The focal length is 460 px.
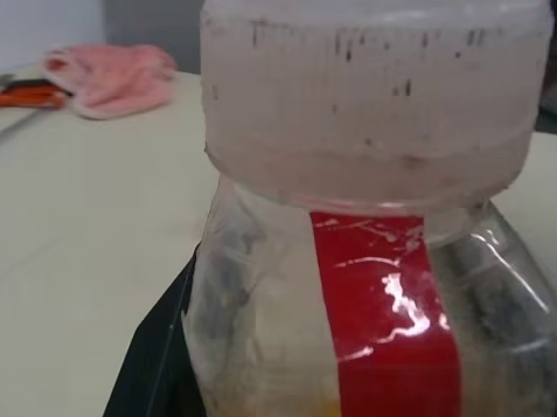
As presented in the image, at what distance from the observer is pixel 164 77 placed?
0.674m

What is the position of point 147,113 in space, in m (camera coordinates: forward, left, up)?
(0.552, 0.156, 0.113)

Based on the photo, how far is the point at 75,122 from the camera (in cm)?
51.3

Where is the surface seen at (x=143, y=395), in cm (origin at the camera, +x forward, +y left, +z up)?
(6.1, 1.8, -2.4)

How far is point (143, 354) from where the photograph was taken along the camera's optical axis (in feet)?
0.219

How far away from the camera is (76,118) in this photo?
1.722ft

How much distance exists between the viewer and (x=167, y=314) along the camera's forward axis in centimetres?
7.1

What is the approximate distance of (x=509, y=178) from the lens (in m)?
0.069

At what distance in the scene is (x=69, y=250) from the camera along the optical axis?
307 millimetres

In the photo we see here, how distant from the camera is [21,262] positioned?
0.294 metres
